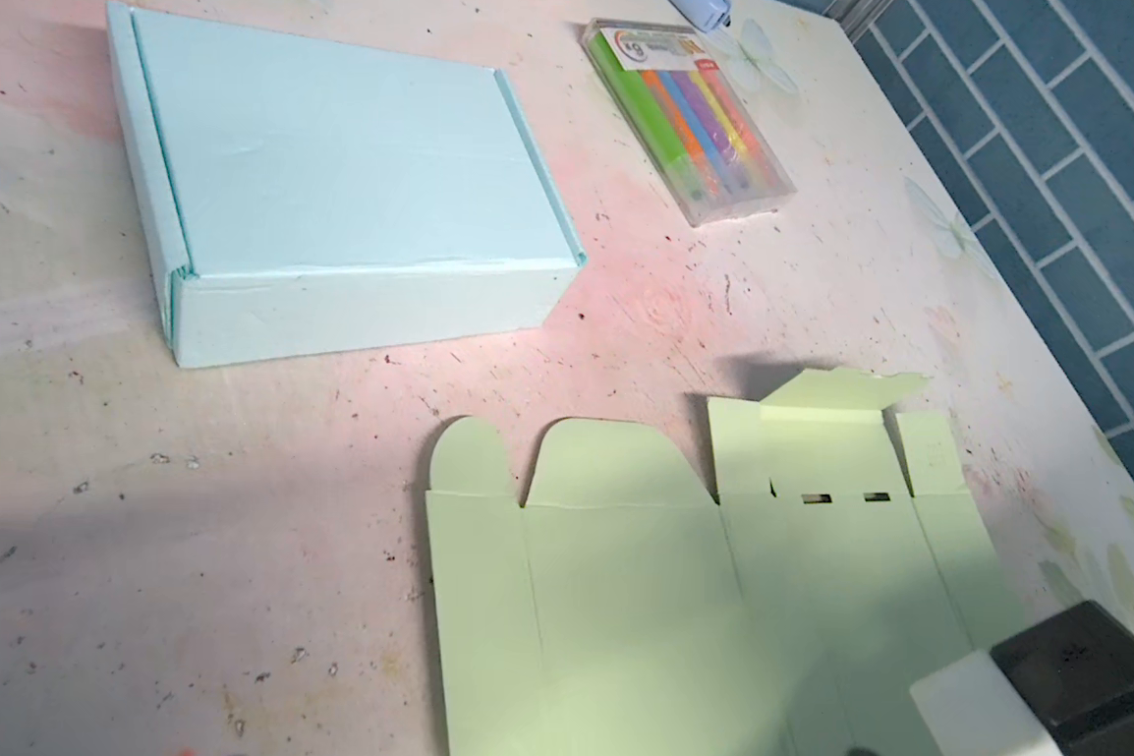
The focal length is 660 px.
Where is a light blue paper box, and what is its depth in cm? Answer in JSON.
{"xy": [354, 213], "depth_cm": 23.0}
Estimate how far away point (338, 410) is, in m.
0.242
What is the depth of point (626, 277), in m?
0.351
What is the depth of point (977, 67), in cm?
66.4
